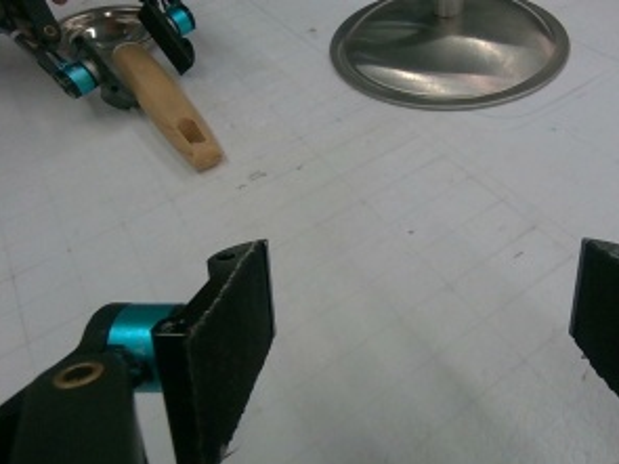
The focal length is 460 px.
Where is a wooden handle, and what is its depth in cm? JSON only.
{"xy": [166, 106], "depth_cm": 23.9}
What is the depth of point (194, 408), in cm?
6.6
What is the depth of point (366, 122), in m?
0.243
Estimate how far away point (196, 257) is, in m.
0.194
